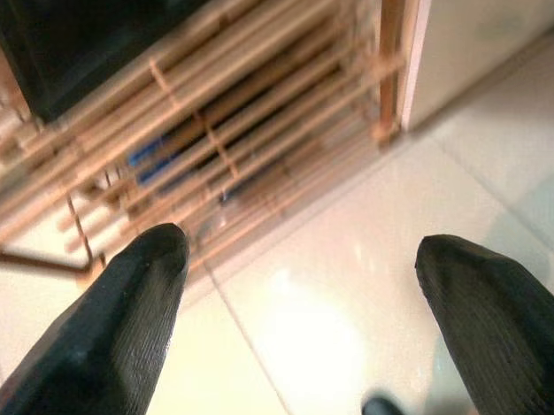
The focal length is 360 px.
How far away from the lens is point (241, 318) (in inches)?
29.88

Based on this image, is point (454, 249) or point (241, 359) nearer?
point (454, 249)

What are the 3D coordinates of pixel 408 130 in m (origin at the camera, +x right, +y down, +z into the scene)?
(0.282, -0.165, 0.768)

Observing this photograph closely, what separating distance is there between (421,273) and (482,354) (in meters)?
0.03

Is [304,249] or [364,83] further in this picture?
[304,249]

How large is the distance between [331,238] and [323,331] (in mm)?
187

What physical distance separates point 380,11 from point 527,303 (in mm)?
497

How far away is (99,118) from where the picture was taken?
0.39 m

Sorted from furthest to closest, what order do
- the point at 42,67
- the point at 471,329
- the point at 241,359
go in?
the point at 241,359 → the point at 42,67 → the point at 471,329

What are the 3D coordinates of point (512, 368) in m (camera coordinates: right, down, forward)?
(0.043, 0.029, 0.064)

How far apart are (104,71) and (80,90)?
0.03 metres

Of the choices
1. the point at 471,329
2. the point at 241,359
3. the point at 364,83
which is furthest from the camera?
the point at 241,359

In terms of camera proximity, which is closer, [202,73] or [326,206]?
[202,73]

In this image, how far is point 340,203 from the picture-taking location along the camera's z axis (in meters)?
0.77

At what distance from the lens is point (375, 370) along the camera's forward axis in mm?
660

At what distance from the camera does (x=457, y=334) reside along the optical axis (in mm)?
83

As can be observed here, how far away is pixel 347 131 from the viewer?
789mm

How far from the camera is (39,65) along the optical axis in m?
0.35

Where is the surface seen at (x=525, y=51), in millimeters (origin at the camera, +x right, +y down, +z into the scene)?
(572, -359, 818)

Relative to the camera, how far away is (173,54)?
1.246 ft

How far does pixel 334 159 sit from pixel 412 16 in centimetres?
37.6

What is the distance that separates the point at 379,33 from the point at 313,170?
34.2 centimetres

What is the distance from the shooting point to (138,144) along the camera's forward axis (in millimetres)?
368
